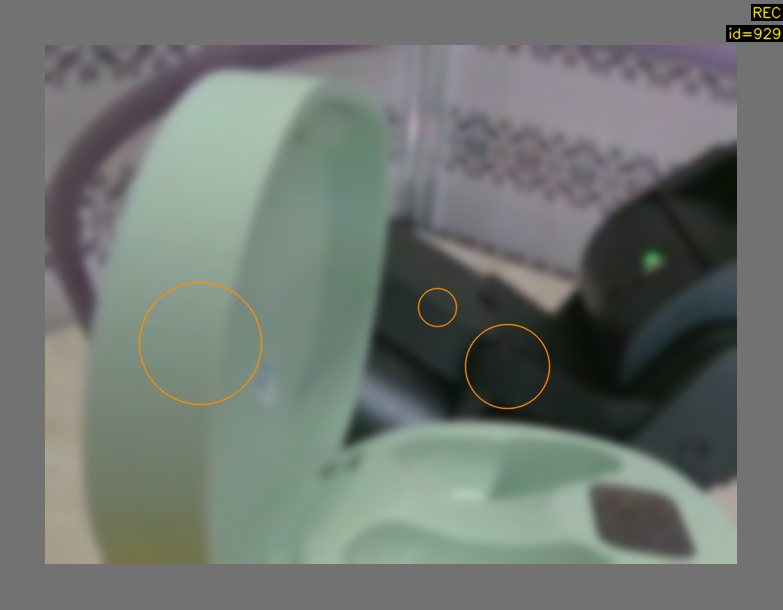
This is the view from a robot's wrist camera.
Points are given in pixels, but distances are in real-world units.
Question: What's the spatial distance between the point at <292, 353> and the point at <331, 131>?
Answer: roughly 2.2 centimeters

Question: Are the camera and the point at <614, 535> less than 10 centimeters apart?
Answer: yes

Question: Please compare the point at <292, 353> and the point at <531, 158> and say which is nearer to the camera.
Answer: the point at <292, 353>

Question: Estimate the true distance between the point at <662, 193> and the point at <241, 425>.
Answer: roughly 21.3 centimeters

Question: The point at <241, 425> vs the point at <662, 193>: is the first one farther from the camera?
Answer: no

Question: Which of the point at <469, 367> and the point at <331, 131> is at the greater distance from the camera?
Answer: the point at <469, 367>

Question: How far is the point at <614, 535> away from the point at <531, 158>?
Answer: roughly 83.7 centimeters

